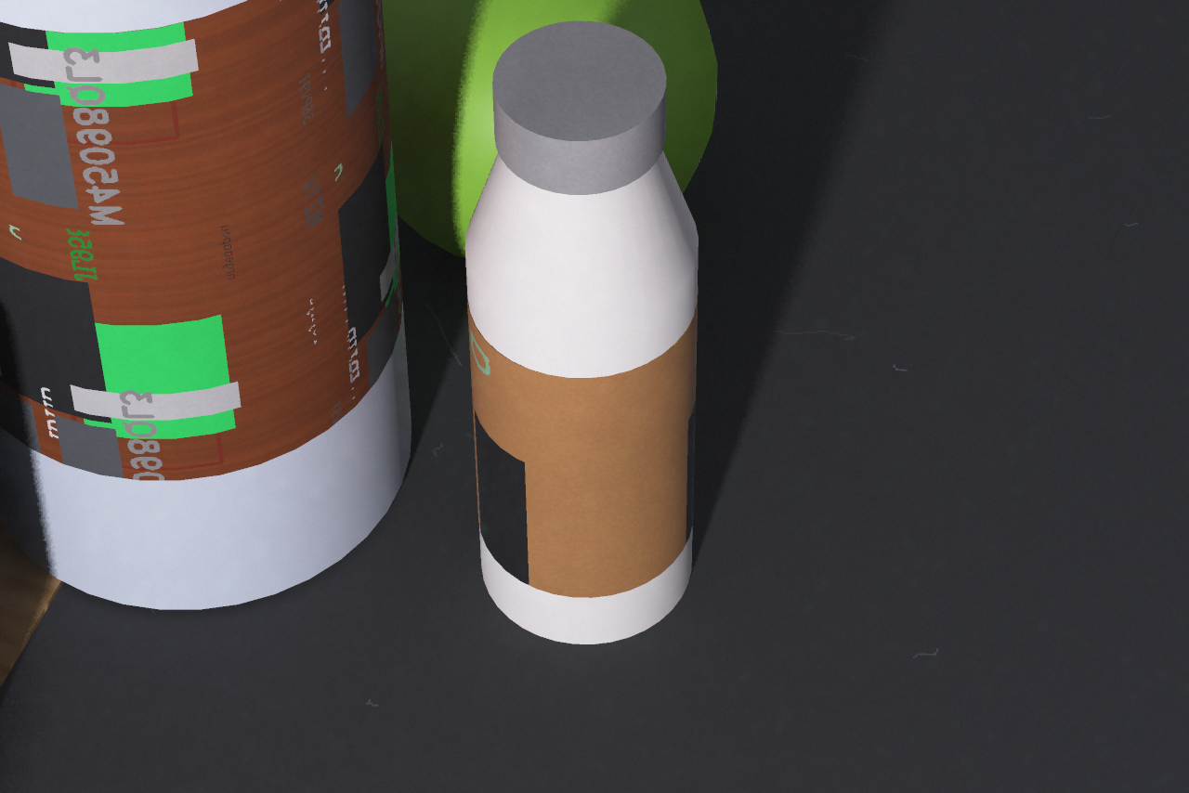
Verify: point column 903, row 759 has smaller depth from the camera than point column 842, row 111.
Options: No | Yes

Yes

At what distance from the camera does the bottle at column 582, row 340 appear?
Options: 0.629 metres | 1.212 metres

0.629 metres

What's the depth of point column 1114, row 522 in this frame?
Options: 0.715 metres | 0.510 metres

0.715 metres

